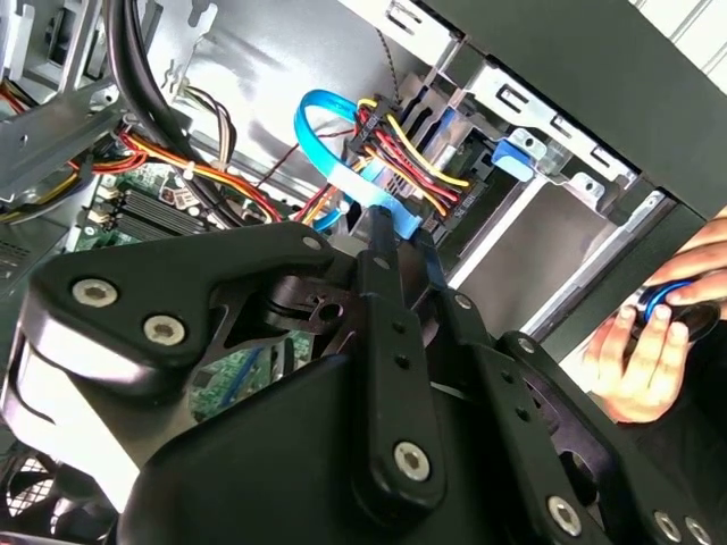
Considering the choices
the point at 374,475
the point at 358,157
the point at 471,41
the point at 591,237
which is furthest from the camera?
the point at 358,157

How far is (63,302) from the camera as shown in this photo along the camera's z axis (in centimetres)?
6.5

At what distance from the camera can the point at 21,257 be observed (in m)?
0.295

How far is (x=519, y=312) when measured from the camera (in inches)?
10.13

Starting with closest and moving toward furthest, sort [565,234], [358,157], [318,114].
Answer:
[565,234] → [358,157] → [318,114]

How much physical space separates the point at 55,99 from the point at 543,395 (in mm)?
219

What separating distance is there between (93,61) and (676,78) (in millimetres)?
308

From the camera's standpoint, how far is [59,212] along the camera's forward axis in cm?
33.3

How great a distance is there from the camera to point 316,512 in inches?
2.33

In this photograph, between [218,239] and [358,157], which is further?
[358,157]

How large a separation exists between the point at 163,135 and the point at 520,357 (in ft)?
0.639

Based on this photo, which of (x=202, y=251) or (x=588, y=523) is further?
(x=202, y=251)

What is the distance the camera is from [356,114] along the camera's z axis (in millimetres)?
191

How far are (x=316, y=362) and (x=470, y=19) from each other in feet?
0.386

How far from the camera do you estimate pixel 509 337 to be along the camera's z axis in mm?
124

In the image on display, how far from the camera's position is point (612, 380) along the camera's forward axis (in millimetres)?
441

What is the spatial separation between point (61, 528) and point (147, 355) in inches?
13.68

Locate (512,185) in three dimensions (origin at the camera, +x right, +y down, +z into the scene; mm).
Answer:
(65, -37, 194)

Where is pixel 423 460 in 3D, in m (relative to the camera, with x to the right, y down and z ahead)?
(0.009, 0.028, 0.066)

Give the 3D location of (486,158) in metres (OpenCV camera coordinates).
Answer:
(0.051, -0.046, 0.185)

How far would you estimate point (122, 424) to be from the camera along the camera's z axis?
6.5cm

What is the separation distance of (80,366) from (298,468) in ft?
0.118

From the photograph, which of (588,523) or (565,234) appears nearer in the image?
(588,523)
